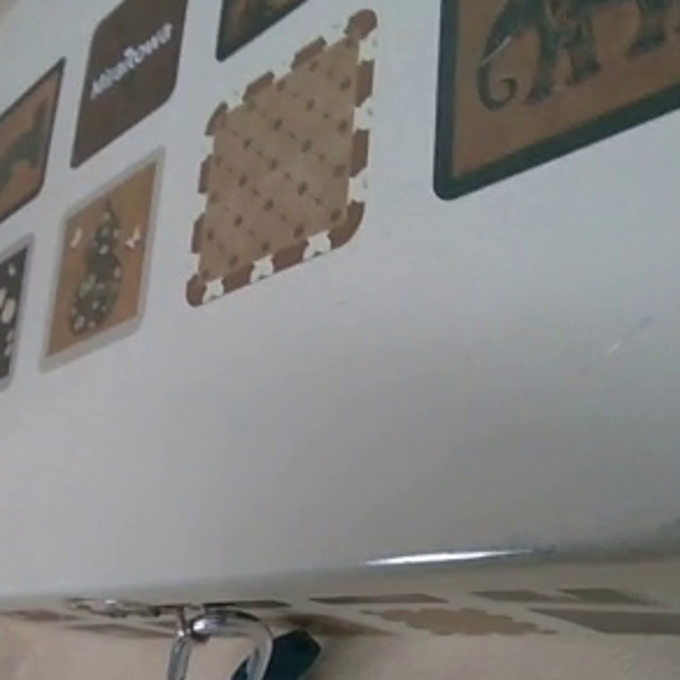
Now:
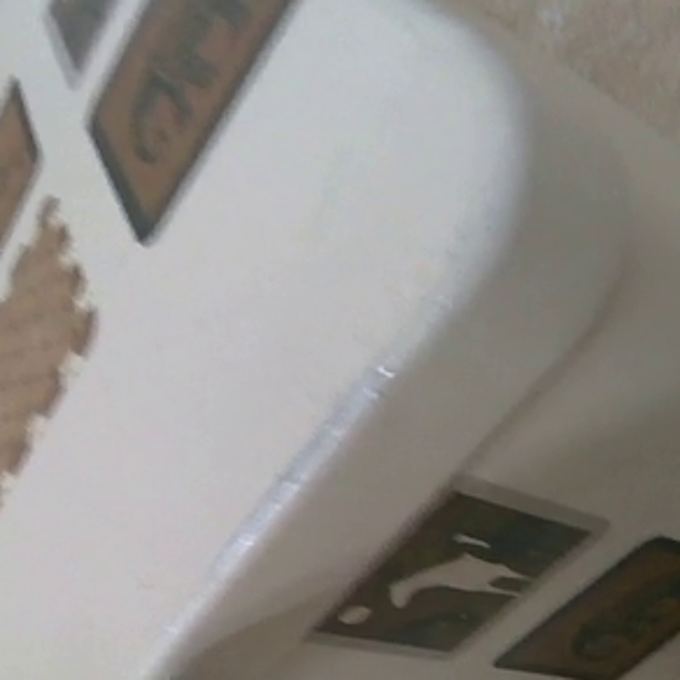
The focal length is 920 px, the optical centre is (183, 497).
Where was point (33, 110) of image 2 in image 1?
out of view
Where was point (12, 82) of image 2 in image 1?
out of view
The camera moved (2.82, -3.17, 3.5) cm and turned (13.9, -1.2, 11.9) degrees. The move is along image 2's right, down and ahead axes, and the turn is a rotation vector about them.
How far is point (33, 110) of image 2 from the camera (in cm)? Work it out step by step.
In image 1: out of view, so can't triangulate
Depth by eye ≈ 16.4 cm
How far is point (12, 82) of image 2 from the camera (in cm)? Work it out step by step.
In image 1: out of view, so can't triangulate
Depth by eye ≈ 17.9 cm
